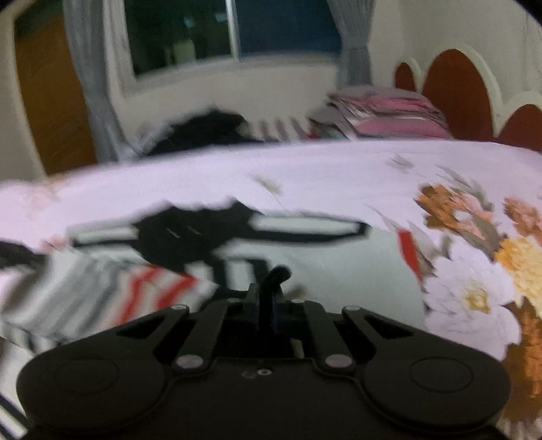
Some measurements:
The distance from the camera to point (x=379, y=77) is one hundred forty-four centimetres.
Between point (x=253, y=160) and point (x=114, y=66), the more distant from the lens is point (x=114, y=66).
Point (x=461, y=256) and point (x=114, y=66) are two hundred fifteen centimetres apart.
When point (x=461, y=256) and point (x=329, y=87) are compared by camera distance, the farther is point (x=329, y=87).
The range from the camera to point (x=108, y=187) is forty-one centimetres.
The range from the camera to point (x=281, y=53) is one hundred forty-five centimetres.
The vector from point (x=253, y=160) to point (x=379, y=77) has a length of one hundred sixty-five centimetres.
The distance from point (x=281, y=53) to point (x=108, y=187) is one hundred sixty centimetres.
